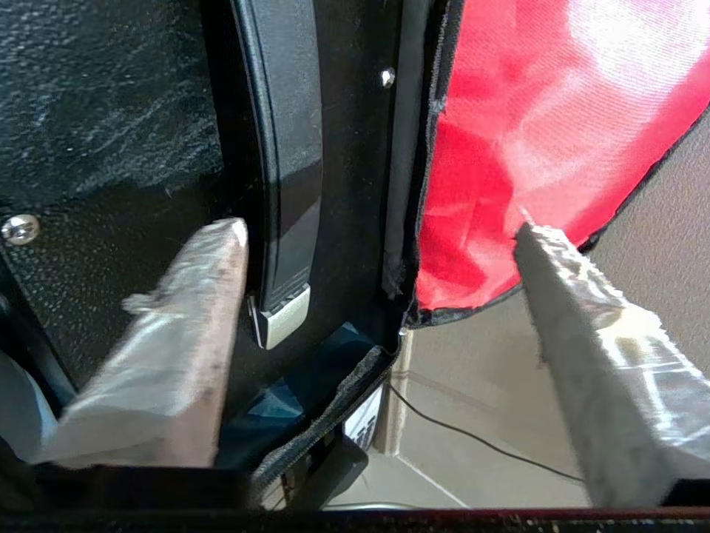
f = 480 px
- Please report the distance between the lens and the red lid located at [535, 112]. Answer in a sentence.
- The z-distance from the camera to the red lid located at [535, 112] is 23.7cm.
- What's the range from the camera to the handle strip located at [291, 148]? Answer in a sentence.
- The image puts the handle strip located at [291, 148] at a depth of 15.2cm.
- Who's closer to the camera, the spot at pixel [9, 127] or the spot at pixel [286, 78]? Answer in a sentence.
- From the camera's viewpoint, the closer of the spot at pixel [9, 127] and the spot at pixel [286, 78] is the spot at pixel [9, 127].
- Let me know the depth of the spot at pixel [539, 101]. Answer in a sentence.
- Relative to the camera, the spot at pixel [539, 101] sits at a depth of 23.5cm.
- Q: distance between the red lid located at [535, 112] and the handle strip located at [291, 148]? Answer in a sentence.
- The distance separating the red lid located at [535, 112] and the handle strip located at [291, 148] is roughly 14.4cm.
